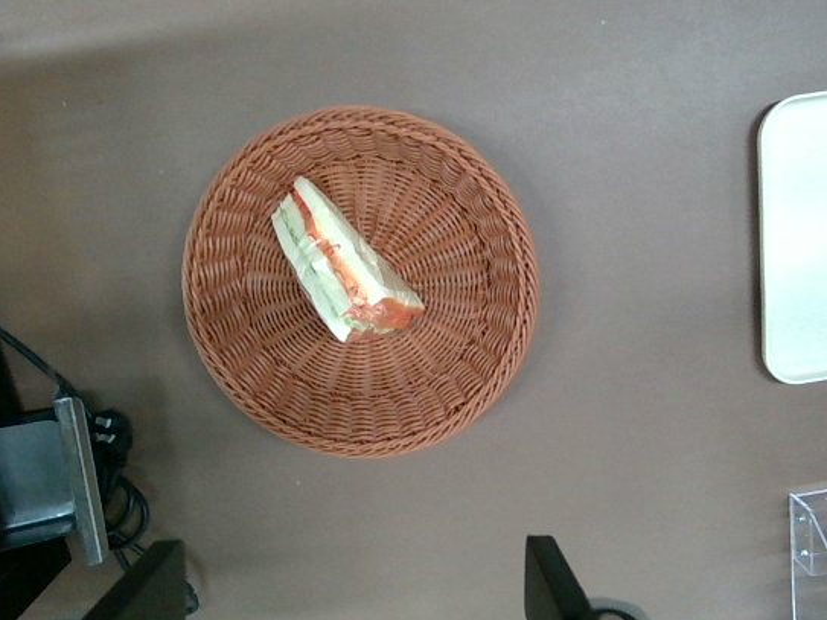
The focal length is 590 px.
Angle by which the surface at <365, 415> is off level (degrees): 52
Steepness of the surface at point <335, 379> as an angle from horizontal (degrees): 6
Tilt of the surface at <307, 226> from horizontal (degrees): 49
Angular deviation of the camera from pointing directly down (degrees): 13
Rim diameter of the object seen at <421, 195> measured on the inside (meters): 0.275
